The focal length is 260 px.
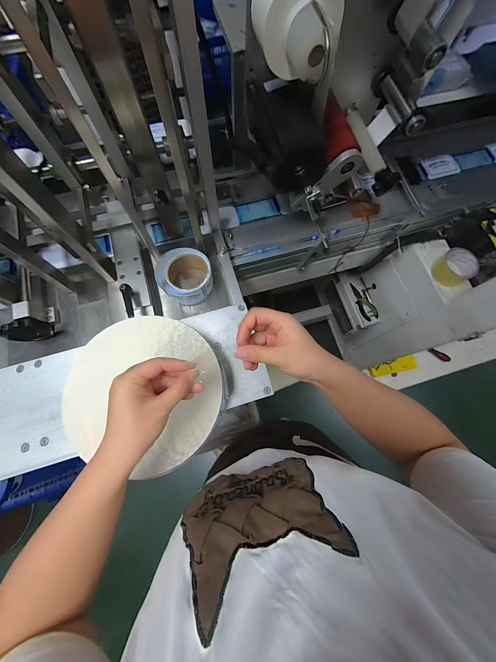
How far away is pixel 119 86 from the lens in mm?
306

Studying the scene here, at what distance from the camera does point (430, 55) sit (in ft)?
1.08

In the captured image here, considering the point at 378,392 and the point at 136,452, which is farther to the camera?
the point at 378,392

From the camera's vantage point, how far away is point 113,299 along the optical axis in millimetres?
532

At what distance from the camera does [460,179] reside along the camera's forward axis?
645mm

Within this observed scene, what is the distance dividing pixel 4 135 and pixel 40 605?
57.6 cm

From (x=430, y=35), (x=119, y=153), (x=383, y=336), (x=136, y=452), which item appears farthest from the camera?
(x=383, y=336)

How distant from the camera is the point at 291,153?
0.38 m

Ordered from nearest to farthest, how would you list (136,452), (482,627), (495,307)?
(482,627) < (136,452) < (495,307)

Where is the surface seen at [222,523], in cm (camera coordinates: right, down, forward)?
(-2.3, 16.9, 22.7)

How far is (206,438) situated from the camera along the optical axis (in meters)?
0.38

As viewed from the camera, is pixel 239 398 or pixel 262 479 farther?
pixel 239 398

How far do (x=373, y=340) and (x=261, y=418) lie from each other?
1.930 feet

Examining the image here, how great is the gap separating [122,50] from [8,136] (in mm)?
238

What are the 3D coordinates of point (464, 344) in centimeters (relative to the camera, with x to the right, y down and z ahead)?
(104.9, 6.6, 124.8)

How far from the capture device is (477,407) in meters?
1.31

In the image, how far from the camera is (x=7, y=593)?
0.23 metres

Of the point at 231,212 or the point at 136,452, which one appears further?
the point at 231,212

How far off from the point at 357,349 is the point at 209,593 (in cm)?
107.9

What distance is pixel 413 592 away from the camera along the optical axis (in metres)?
0.17

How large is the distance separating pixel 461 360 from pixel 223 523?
1521mm

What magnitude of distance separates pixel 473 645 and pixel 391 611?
40 mm

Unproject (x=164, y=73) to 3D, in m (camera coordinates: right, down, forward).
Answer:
(-0.084, -0.257, 0.256)
